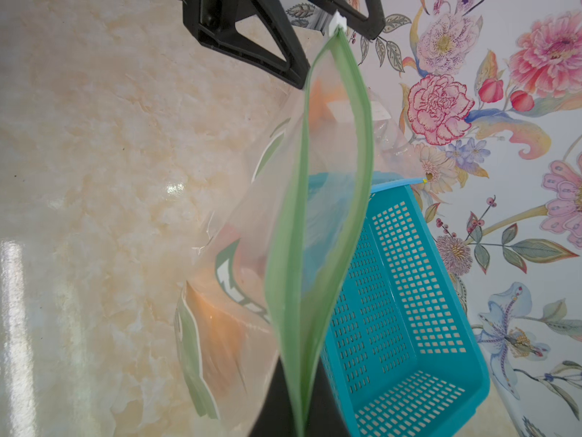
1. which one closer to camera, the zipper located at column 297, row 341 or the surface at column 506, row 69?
the zipper located at column 297, row 341
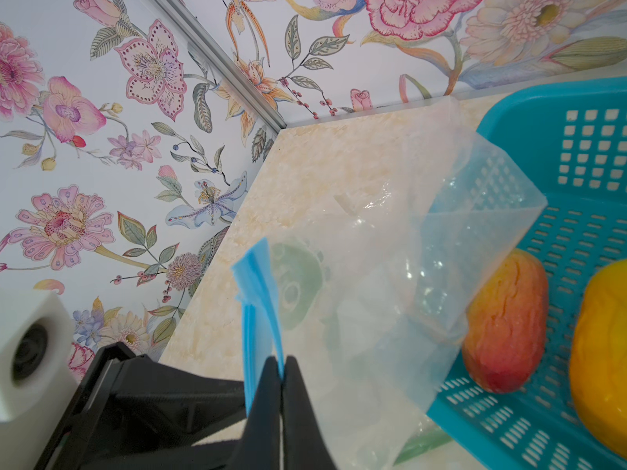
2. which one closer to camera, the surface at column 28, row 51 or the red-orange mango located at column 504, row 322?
the red-orange mango located at column 504, row 322
